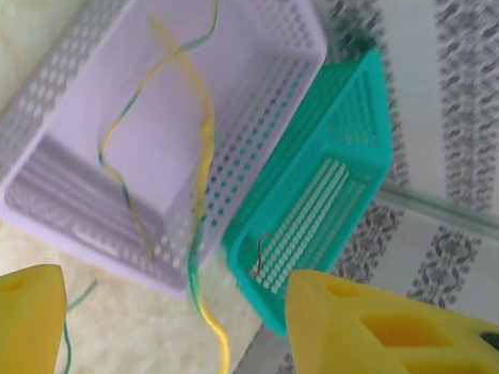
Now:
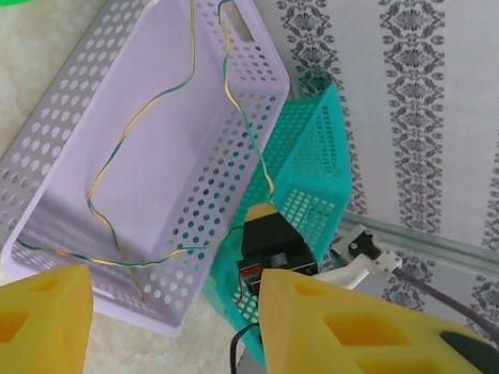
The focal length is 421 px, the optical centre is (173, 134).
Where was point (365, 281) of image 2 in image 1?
[400, 254]
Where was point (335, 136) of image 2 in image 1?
[375, 106]
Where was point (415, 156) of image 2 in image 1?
[466, 129]
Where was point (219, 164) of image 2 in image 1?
[242, 131]
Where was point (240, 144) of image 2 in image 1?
[267, 111]
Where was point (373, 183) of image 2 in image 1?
[418, 154]
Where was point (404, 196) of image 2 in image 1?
[452, 170]
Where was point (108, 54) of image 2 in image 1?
[103, 28]
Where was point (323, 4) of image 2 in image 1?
out of view
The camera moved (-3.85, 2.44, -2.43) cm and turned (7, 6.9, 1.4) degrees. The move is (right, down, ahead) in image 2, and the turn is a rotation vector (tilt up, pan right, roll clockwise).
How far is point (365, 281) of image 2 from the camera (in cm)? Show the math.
Same point in image 1: (400, 254)
Lens distortion: small
Corrected for the turn = (400, 254) rotated by (-7, -6.9, -1.4) degrees = (349, 298)
Shift in y = 298 - 281 = 17 px
Pixels from centre = 298 - 134 = 164 px
Depth = (focal length · move down - pixels from centre · move ahead) / shift = (421 · 2.44 - 164 · (-2.43)) / 17 = (1027.24 - (-398.52)) / 17 = 1425.76 / 17 = 83.9 cm
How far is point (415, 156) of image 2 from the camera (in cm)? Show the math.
Same point in image 1: (466, 129)
Lens distortion: too large to triangulate
Depth ≈ 67.3 cm
